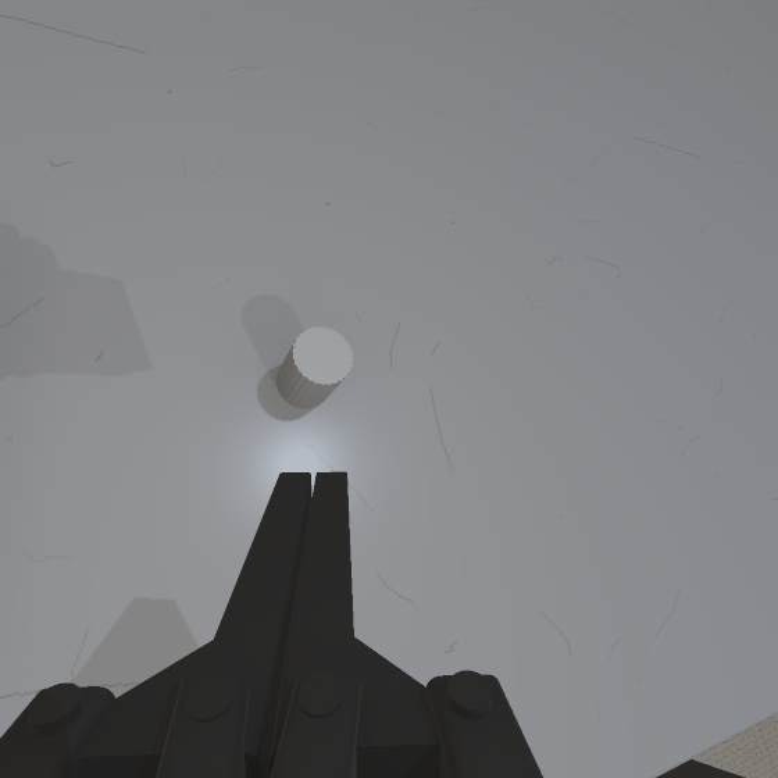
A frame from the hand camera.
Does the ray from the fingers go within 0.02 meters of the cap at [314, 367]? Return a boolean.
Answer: True
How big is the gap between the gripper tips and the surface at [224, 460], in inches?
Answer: Approximately 3.8 inches
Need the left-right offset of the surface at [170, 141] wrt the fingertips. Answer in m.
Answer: Left by 0.072 meters
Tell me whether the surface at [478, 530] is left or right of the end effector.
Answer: Right
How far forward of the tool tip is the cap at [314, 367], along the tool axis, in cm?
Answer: Approximately 8.6 centimeters
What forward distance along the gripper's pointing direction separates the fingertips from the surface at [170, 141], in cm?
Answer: Approximately 16.2 centimeters
